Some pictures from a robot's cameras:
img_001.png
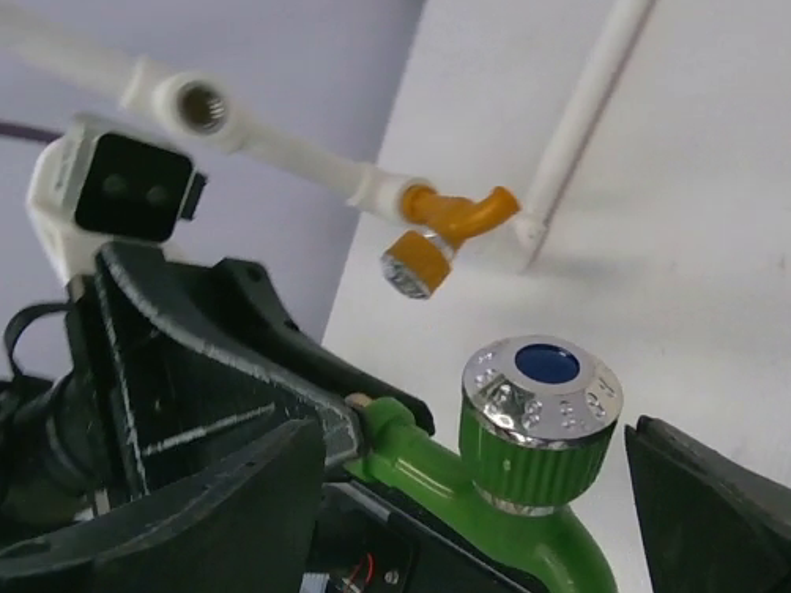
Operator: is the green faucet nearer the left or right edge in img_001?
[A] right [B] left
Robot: [A] right
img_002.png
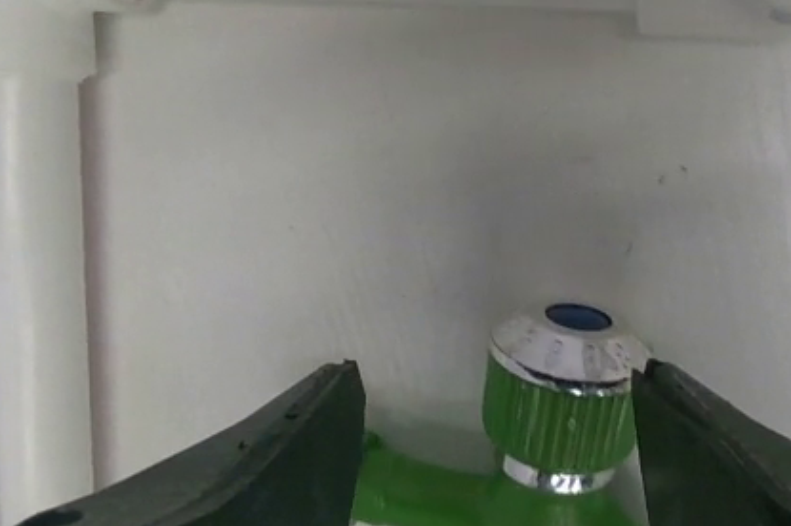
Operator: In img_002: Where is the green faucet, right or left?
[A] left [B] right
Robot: [B] right
